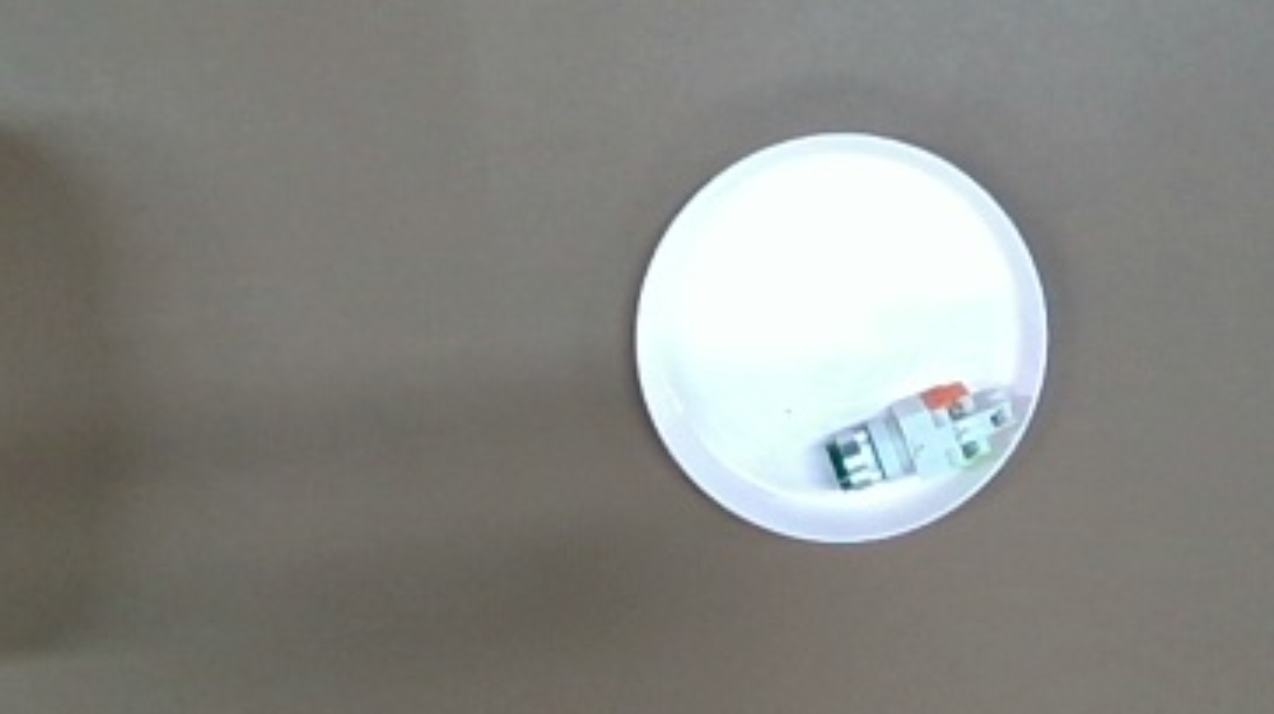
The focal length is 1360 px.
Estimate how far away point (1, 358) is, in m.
0.634
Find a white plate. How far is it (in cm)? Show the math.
Position in the image: (799, 271)
Endpoints: (635, 339), (1048, 339)
Span in the image = 1048 - 635 = 413 px
Actual span ≈ 18.7 cm
Depth = focal length · actual span / span in the image = 1360 · 18.7 / 413 = 61.6 cm
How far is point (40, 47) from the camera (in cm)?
62.0
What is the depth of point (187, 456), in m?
0.637
